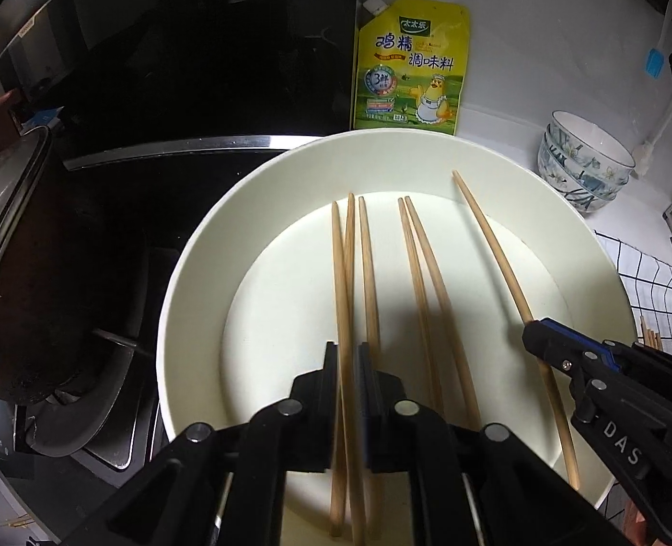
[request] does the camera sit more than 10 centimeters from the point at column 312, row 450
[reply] No
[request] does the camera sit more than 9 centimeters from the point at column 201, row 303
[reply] Yes
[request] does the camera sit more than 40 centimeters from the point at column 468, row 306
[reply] No
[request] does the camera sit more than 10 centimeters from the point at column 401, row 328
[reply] Yes
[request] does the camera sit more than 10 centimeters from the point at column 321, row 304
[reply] Yes
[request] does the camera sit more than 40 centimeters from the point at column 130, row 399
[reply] No
